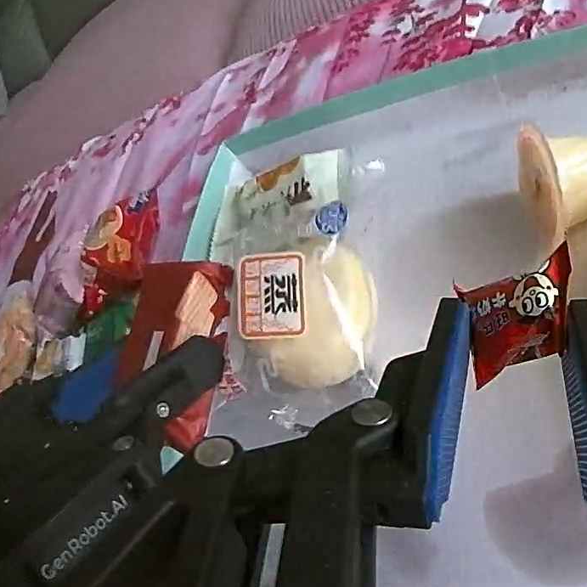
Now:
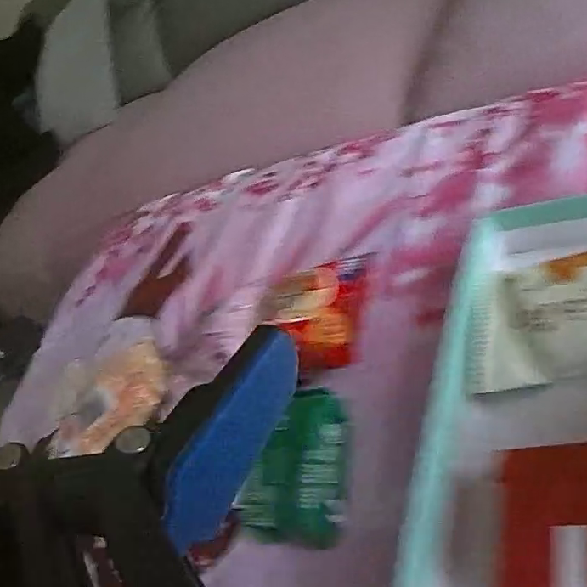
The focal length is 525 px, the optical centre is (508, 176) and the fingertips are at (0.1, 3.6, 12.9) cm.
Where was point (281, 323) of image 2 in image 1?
[89, 251]
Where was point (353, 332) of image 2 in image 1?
[141, 254]
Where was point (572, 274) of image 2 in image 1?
[275, 182]
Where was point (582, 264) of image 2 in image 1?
[283, 173]
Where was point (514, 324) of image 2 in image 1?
[233, 228]
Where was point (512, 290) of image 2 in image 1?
[238, 200]
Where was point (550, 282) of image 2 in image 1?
[260, 190]
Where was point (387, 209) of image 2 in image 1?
[184, 150]
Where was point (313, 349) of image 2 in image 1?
[109, 269]
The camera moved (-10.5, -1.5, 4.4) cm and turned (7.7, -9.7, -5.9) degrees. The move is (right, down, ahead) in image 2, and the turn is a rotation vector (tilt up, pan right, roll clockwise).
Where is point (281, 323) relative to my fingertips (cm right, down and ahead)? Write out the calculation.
Same point in image 1: (89, 251)
Lens distortion: too large to triangulate
Depth ≈ 22.7 cm
Right of the camera ≈ -10.8 cm
Down from the camera ≈ 7.0 cm
From the fingertips = (right, down, depth) − fingertips = (-10.8, 7.0, 22.7) − (0.1, 3.6, 12.9) = (-10.9, 3.4, 9.8) cm
Is that point where the fingertips would close? no
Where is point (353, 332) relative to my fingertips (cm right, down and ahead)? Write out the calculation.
Same point in image 1: (141, 254)
Lens distortion: too large to triangulate
Depth ≈ 22.7 cm
Right of the camera ≈ -7.1 cm
Down from the camera ≈ 7.2 cm
From the fingertips = (right, down, depth) − fingertips = (-7.1, 7.2, 22.7) − (0.1, 3.6, 12.9) = (-7.2, 3.6, 9.8) cm
Is that point where the fingertips would close? no
